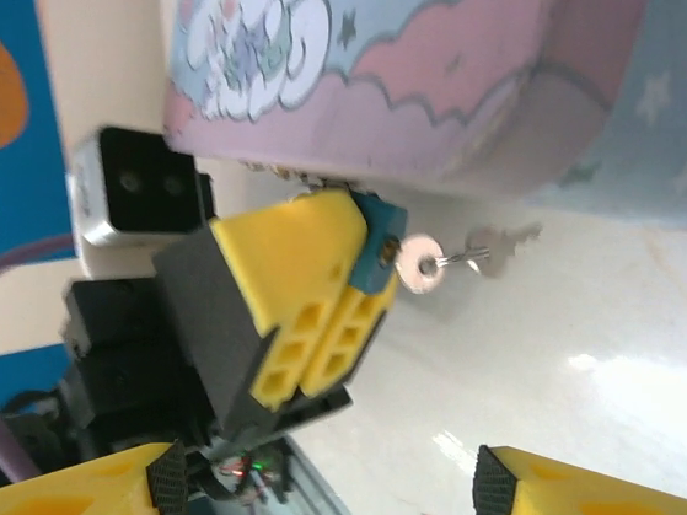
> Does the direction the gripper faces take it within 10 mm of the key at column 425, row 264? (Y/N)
N
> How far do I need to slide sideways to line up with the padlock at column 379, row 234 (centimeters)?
1.2 cm right
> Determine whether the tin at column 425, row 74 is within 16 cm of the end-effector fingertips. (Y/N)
Y
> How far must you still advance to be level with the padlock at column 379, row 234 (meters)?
0.051 m
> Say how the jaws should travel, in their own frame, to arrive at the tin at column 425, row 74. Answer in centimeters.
1.3 cm right / 7.0 cm up / 0.6 cm forward
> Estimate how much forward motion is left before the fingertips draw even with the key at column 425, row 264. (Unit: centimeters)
4.8 cm
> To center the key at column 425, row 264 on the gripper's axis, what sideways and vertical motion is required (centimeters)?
2.5 cm right / 2.2 cm up
